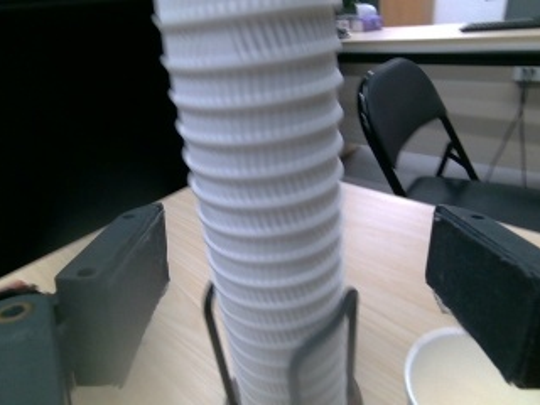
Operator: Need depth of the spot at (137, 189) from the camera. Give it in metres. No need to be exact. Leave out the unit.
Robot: 1.42
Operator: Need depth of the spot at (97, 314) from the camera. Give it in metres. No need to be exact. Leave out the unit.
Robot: 0.06
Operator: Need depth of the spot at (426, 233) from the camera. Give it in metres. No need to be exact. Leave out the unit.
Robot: 0.48
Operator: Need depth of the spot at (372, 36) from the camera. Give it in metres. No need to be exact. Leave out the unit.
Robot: 1.76
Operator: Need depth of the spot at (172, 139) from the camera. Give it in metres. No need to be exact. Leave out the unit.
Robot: 1.49
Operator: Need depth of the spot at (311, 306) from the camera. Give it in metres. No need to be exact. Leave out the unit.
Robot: 0.19
